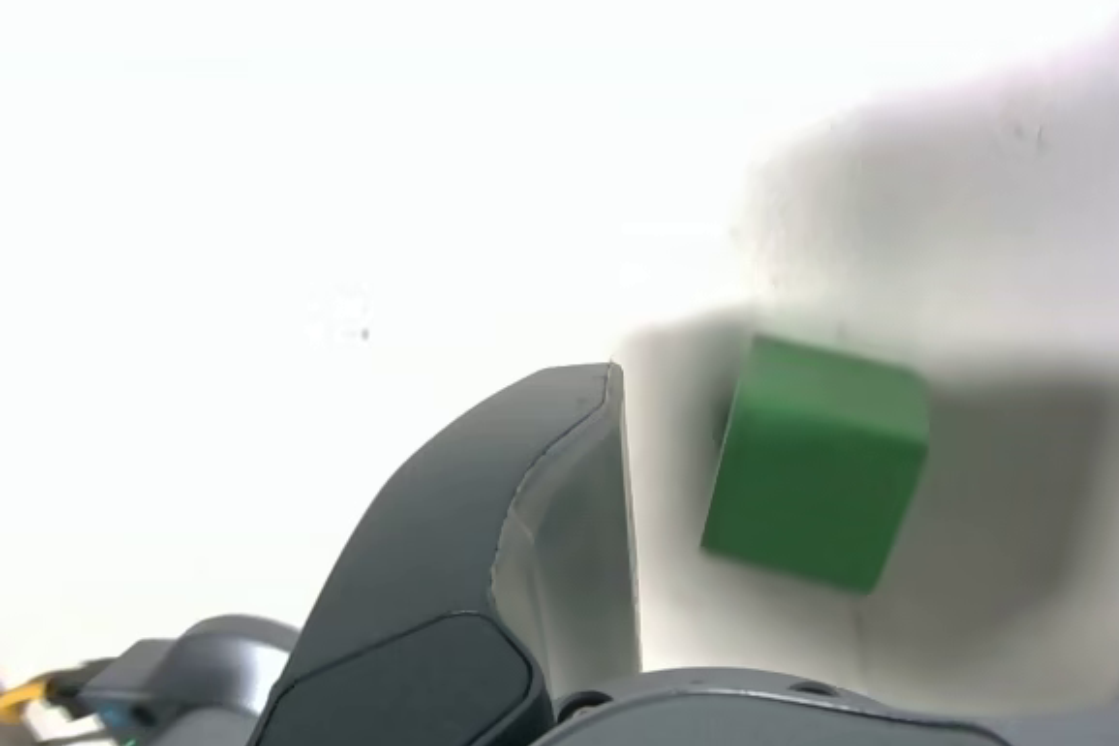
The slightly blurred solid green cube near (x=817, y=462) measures 4.1 cm across.
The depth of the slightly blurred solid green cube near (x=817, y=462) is 15.4 cm.
